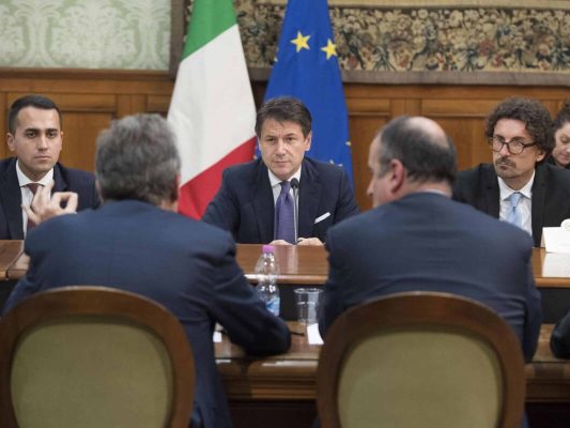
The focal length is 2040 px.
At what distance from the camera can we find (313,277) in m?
5.89

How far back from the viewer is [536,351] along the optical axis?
15.8 ft

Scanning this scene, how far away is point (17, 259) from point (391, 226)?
2.29 m

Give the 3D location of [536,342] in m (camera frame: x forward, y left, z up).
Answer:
(4.57, -0.56, -0.29)

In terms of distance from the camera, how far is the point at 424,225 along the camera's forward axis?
4121mm

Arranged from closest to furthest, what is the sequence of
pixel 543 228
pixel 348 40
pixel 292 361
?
pixel 292 361
pixel 543 228
pixel 348 40

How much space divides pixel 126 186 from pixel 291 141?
372 centimetres

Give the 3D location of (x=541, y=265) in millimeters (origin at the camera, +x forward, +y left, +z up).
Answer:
(6425, -807, -163)

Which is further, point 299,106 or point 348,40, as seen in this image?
point 348,40

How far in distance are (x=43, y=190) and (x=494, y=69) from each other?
5679 mm

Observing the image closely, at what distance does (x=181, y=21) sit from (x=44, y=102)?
113 inches

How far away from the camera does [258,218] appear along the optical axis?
7.94 meters

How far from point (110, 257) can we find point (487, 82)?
7.35m

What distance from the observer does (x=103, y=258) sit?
4063 millimetres

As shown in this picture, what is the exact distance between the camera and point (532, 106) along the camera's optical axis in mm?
7768

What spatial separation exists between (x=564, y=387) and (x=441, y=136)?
774 mm

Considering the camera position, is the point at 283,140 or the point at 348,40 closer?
the point at 283,140

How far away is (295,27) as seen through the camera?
34.9 feet

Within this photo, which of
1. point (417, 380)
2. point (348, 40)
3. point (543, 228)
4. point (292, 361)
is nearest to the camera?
point (417, 380)

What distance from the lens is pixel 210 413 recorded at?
4.30 metres

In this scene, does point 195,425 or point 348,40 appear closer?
point 195,425

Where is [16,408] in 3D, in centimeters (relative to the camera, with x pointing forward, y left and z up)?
(405, 53, -38)

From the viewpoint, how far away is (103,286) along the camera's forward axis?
4024mm
